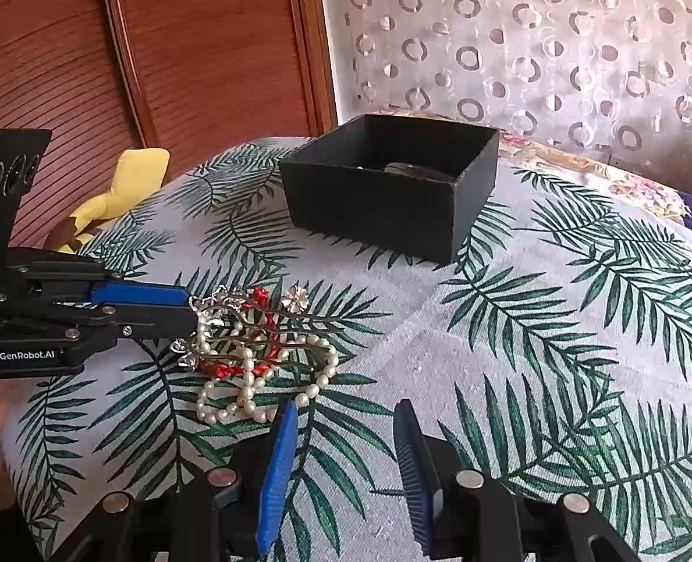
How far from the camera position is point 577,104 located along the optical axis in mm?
1471

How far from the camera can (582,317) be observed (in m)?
0.17

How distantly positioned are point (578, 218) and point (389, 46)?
2.12 m

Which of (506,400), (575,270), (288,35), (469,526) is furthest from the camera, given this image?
(288,35)

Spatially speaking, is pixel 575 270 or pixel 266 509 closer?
pixel 266 509

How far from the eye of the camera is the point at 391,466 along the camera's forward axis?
130 mm

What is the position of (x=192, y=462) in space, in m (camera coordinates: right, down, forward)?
(-0.071, 0.082, 0.138)

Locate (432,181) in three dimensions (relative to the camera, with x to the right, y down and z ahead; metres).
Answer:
(0.047, -0.056, 0.189)

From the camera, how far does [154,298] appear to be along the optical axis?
18.5 cm

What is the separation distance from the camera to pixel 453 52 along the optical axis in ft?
5.53

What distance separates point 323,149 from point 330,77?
2246 mm

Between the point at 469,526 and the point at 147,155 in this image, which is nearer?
the point at 469,526

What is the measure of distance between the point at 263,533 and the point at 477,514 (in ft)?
0.15

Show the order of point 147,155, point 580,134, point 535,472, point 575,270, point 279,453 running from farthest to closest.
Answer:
point 580,134 → point 147,155 → point 575,270 → point 535,472 → point 279,453

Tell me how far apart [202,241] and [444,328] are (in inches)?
8.28

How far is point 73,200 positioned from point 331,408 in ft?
2.99

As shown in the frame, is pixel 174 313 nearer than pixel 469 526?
No

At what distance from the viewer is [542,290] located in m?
0.20

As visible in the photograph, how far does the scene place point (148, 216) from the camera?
35.7 cm

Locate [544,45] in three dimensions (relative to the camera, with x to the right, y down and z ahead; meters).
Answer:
(1.030, -1.286, 1.375)

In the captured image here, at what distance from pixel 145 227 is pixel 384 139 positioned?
258 mm

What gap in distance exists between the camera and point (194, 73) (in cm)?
85.3

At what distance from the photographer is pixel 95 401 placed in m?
0.17
